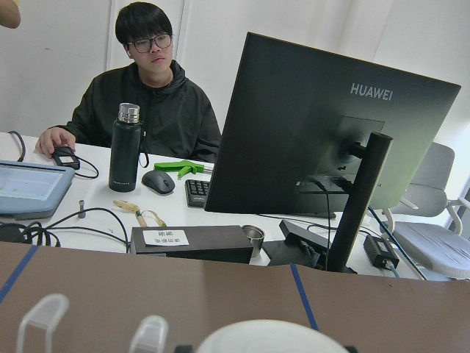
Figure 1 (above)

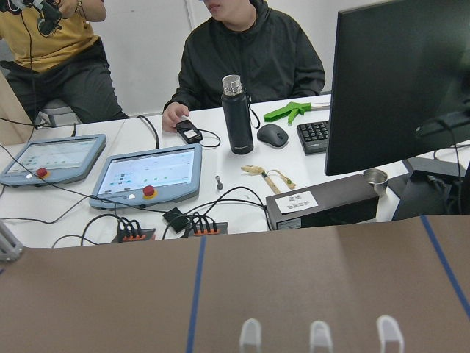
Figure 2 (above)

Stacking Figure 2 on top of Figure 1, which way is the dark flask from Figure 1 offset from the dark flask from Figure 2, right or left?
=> Left.
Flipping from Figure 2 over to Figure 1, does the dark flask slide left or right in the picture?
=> Left.
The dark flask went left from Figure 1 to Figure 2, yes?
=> No.
